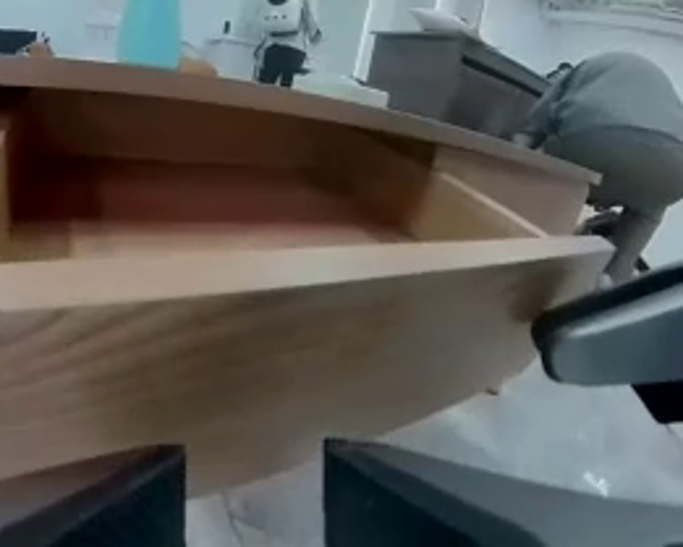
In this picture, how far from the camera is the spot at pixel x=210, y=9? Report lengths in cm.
The depth is 296.2 cm.

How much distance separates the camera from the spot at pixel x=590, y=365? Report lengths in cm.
About 14.8 cm.

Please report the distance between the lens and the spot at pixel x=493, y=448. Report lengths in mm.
The camera is 643 mm from the spot at pixel x=493, y=448.

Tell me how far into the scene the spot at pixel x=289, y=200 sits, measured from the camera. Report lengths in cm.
About 34.4 cm.

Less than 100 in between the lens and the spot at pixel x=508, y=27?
no

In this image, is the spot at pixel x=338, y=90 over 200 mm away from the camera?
yes

